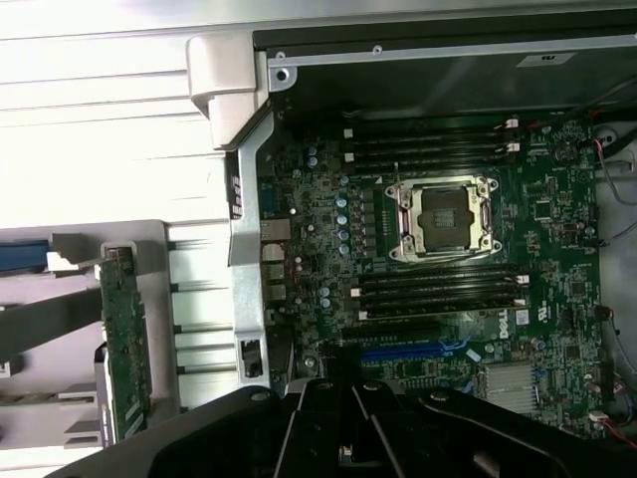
Does the surface at [386, 394] or the surface at [480, 185] sit farther from the camera?
Answer:
the surface at [480, 185]
Does the surface at [337, 217] lie beyond 0.55 metres of the camera? Yes or no?
Answer:
no
What is the direct line distance between the surface at [147, 328] and the surface at [175, 47]? (Unit: m)
Answer:
Around 0.262 metres, point to point.
Where along the depth axis is the surface at [114, 19], counting from the camera? (Unit: m)
Answer:
I'd estimate 0.357 metres.
I want to know how far the surface at [175, 47] is from the camera. (Unit: m)
Answer:
The surface at [175, 47] sits about 0.359 metres away.
